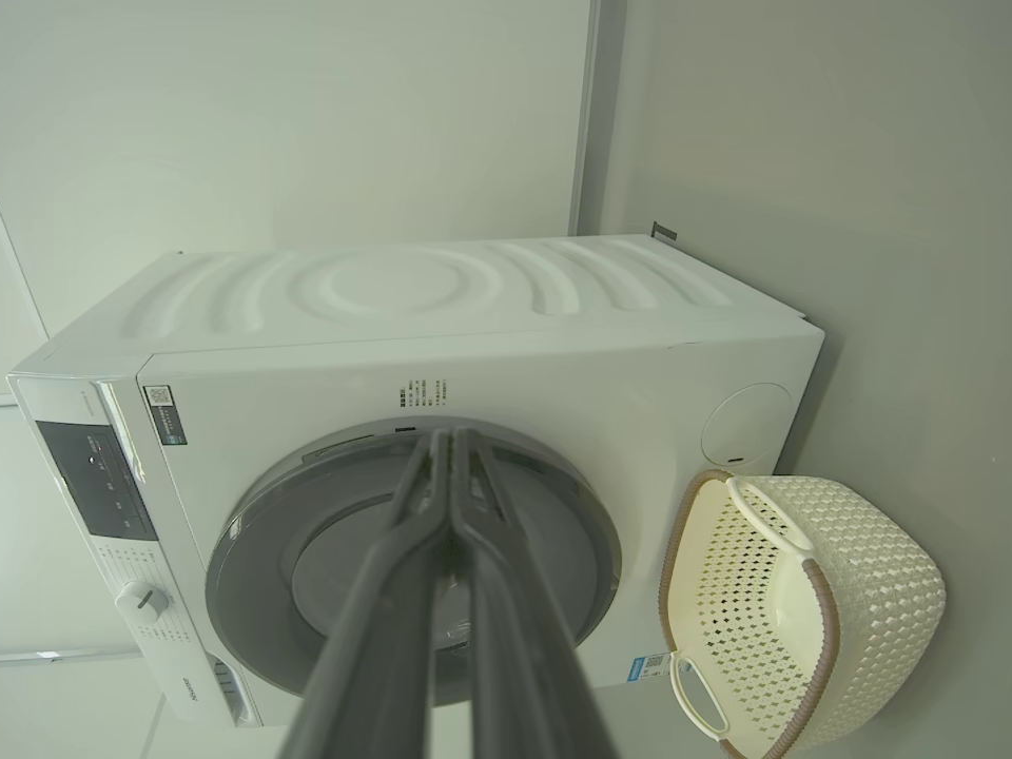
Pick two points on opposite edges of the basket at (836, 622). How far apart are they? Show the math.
Real span ~ 29.3 cm
Opposite edges: (660, 609), (934, 630)
Span in the image = sqrt((934 - 660)**2 + (630 - 609)**2) = 275 px
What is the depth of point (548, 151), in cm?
99.8
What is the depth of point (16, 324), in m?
1.03
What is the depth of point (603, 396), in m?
0.52
